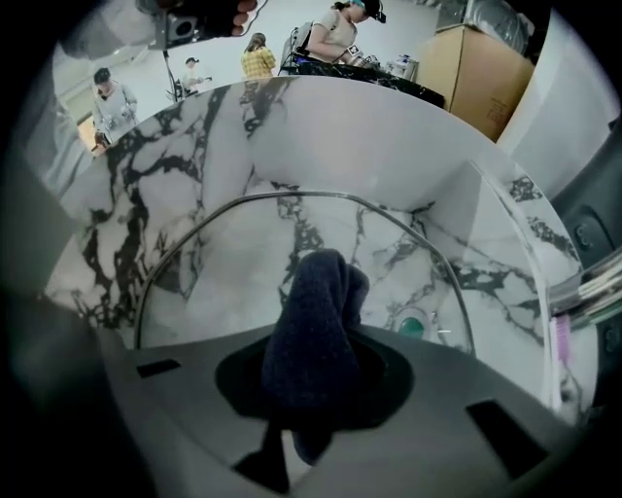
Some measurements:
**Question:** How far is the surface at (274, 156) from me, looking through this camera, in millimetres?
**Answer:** Approx. 203 millimetres

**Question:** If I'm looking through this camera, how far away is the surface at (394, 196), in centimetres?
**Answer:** Approx. 21.8 centimetres

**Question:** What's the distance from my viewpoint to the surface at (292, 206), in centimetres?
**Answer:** Approx. 22.0 centimetres

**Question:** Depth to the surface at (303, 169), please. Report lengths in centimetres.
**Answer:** Approx. 21.7 centimetres

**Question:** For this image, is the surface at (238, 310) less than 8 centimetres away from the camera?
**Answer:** No

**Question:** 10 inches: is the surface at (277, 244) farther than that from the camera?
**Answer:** No

